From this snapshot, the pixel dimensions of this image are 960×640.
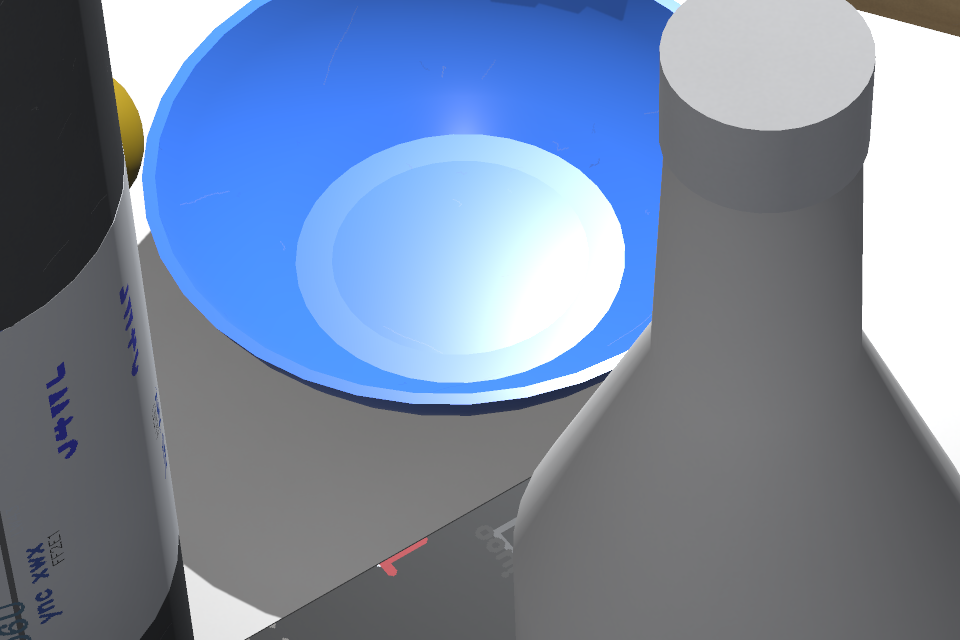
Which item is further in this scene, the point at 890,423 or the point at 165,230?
the point at 165,230

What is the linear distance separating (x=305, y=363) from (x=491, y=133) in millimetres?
91

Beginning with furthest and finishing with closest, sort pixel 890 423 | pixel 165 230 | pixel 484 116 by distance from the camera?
pixel 484 116, pixel 165 230, pixel 890 423

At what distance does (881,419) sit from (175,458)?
0.316 m

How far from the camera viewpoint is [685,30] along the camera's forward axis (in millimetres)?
547

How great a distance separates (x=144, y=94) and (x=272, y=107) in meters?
0.044

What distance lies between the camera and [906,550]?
0.604 m

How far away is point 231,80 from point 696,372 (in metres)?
0.359

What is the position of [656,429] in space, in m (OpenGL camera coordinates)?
(0.027, -0.017, -0.591)

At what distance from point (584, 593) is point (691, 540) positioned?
25 mm

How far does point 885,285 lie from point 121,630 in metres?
0.216

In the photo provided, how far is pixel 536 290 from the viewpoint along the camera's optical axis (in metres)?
0.908

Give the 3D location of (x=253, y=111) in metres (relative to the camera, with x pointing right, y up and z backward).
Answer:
(-0.053, 0.049, -0.924)

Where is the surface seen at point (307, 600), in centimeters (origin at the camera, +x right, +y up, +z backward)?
(-3.8, -6.1, -85.7)

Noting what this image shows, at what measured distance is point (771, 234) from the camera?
552 mm

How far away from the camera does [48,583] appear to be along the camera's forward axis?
76.5 centimetres

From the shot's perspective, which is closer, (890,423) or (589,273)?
(890,423)

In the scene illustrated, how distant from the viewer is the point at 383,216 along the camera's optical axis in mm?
924

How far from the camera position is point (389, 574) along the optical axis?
81.1cm

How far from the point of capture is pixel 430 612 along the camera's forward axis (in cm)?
80.4

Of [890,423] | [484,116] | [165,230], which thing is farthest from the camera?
[484,116]

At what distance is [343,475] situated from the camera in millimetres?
879
